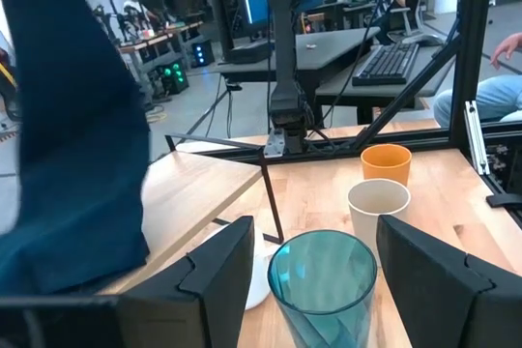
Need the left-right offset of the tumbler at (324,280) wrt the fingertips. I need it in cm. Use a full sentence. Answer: The left/right gap between the gripper fingers and the tumbler at (324,280) measures 2.4 cm right.
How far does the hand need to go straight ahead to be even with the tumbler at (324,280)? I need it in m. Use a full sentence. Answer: Counting only the direction the gripper points, the tumbler at (324,280) is ahead of the jaw tips by 0.156 m.
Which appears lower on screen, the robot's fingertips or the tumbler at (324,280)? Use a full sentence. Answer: The tumbler at (324,280) is lower in the 2D image.
